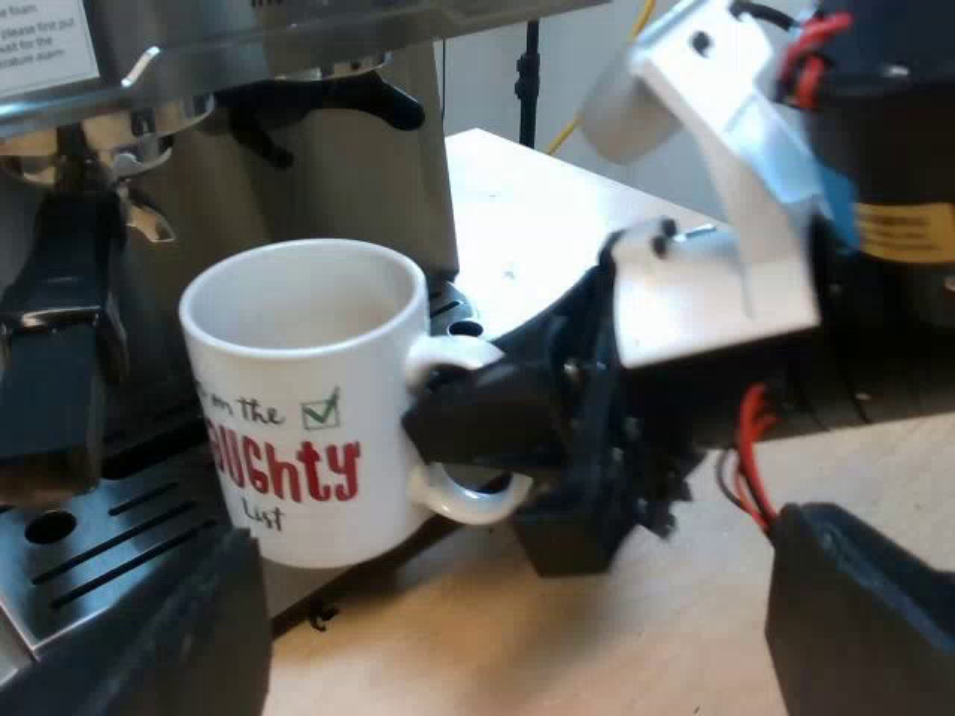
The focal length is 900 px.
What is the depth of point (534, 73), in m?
1.608
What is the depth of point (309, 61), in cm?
29.1
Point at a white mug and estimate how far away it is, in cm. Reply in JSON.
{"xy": [306, 396], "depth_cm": 28.0}
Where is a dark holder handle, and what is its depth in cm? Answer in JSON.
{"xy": [60, 328], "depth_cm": 21.8}
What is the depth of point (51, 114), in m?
0.242
